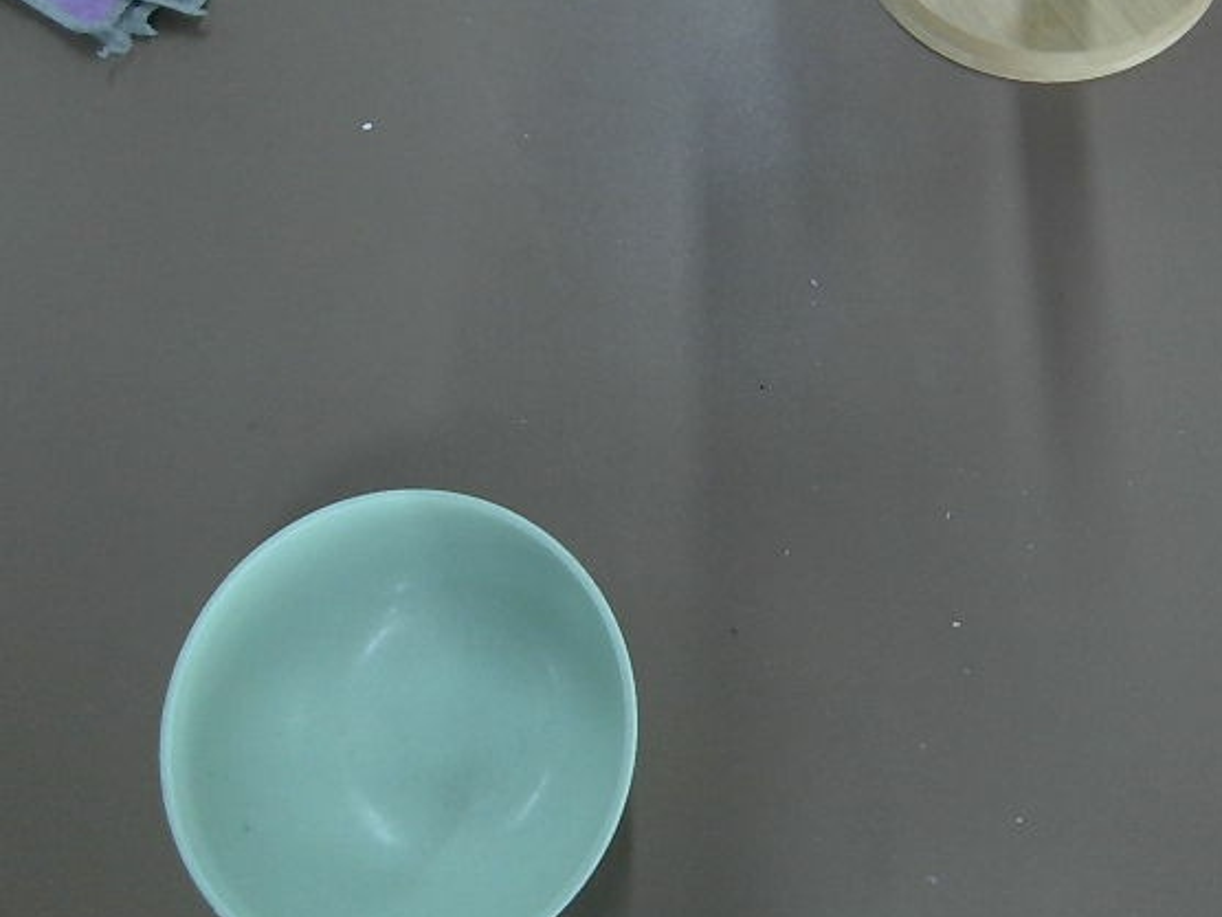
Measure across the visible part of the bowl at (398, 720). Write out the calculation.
Physical size: about 13.5 cm
Edge pixels: (161, 725), (636, 725)
Size in pixels = 636 - 161 = 475 px
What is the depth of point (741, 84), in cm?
39.2
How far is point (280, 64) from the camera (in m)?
0.399
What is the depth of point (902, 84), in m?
0.391
